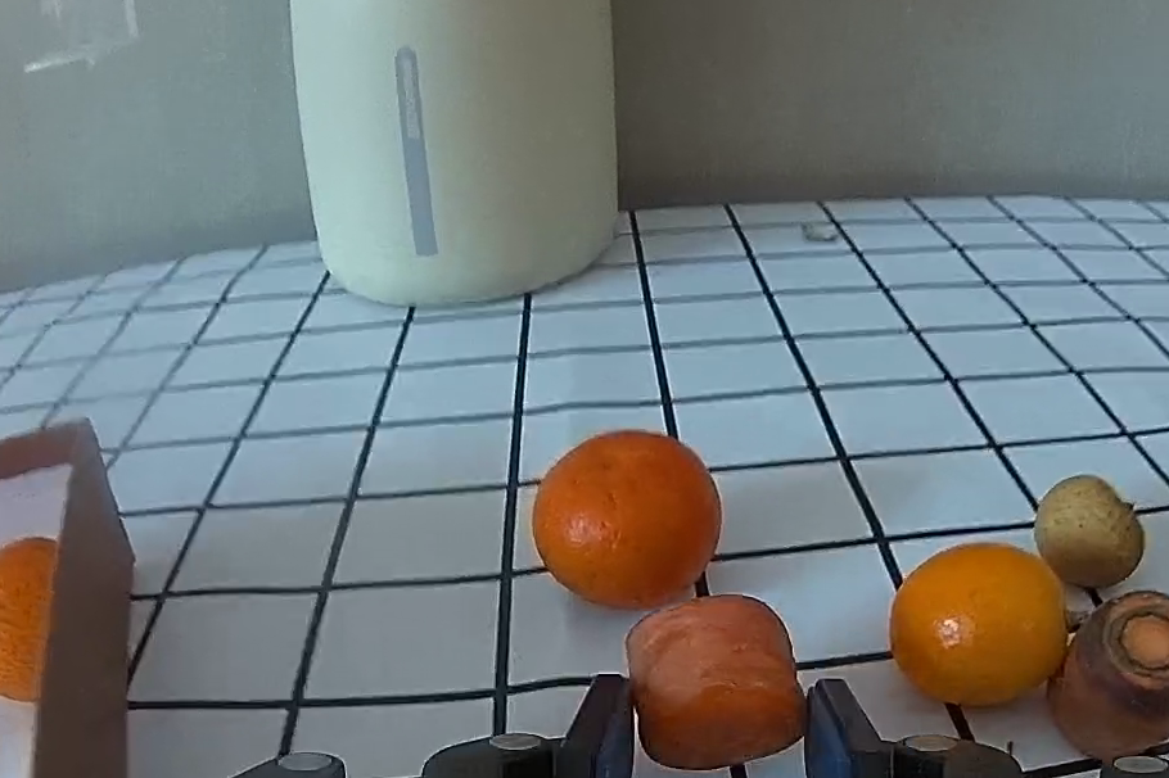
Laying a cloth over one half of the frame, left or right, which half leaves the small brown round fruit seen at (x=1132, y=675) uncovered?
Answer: left
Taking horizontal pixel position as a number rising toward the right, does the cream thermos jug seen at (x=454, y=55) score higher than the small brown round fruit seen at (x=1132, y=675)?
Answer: no
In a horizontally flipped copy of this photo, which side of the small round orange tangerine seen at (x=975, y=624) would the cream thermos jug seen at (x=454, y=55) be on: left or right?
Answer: right
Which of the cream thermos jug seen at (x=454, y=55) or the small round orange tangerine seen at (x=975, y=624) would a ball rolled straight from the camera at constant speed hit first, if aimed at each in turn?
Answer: the small round orange tangerine
